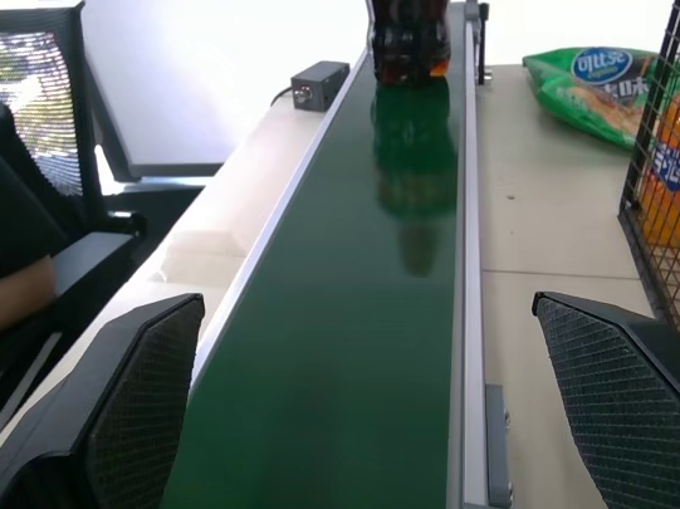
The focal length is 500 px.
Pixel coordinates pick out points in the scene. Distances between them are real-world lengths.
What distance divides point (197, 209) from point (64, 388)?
0.357 m

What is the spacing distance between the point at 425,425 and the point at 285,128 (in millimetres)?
429

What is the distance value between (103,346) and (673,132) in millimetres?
280

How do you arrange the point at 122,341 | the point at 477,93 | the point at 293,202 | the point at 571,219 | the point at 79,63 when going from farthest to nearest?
the point at 79,63, the point at 477,93, the point at 571,219, the point at 293,202, the point at 122,341

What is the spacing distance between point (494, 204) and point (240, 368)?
0.771ft

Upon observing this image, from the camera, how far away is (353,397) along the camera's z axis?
144 mm

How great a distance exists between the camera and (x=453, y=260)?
7.53 inches

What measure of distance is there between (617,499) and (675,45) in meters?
0.263

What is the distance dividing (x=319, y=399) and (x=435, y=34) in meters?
0.292

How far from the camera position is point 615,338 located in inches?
3.02

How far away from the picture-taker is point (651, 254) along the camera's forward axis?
0.273 metres

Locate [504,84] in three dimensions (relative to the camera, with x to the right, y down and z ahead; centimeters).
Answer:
(16.2, -16.7, 49.2)

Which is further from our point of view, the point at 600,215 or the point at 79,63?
the point at 79,63

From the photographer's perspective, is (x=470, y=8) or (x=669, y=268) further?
(x=470, y=8)

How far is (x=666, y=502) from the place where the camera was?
64mm

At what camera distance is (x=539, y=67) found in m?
0.446

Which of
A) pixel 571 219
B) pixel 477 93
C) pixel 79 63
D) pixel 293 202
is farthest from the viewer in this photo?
pixel 79 63

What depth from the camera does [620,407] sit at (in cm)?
7.5

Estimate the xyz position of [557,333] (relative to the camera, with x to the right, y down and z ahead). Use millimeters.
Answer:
(42, 15, 97)

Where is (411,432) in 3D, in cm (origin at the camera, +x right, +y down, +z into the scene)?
(1.9, 4.9, 13.4)

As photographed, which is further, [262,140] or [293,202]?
[262,140]

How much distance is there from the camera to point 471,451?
125 mm

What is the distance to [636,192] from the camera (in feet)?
0.986
